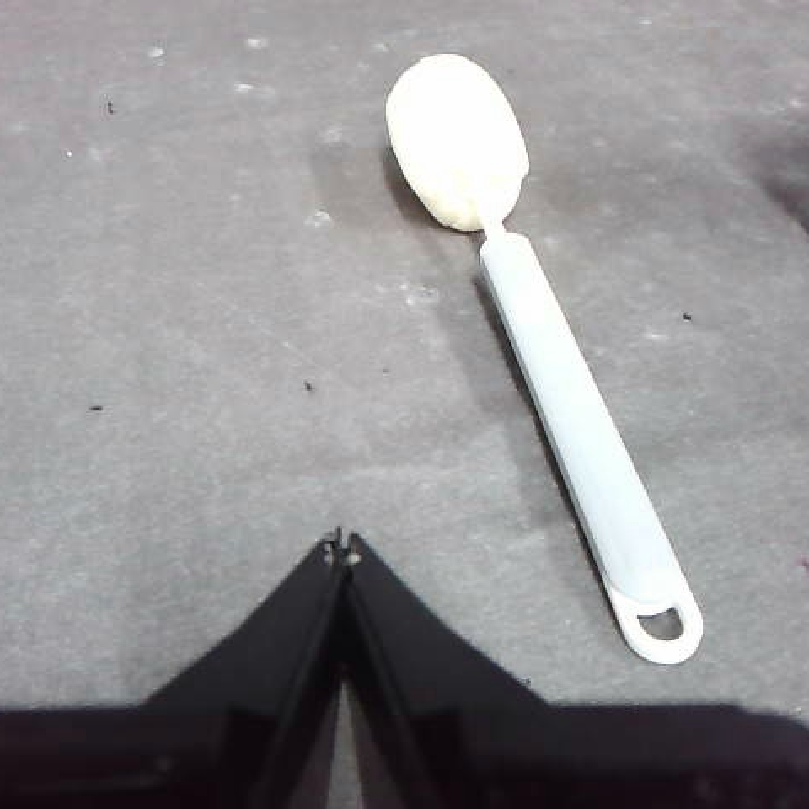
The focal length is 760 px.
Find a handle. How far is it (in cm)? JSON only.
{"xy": [644, 582], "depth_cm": 19.7}
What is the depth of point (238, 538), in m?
0.22
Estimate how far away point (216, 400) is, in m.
0.26
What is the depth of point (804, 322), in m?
0.29
